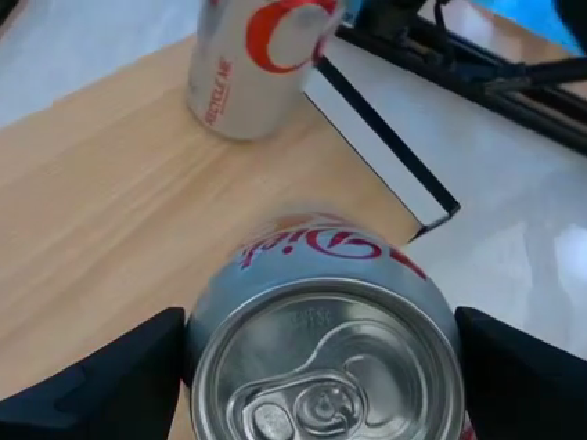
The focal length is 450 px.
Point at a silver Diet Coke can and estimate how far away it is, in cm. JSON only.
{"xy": [327, 393], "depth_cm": 9.3}
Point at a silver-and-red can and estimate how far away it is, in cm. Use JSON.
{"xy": [262, 36], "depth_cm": 19.4}
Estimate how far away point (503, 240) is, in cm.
50.5
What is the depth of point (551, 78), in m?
0.505
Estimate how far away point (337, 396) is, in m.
0.093
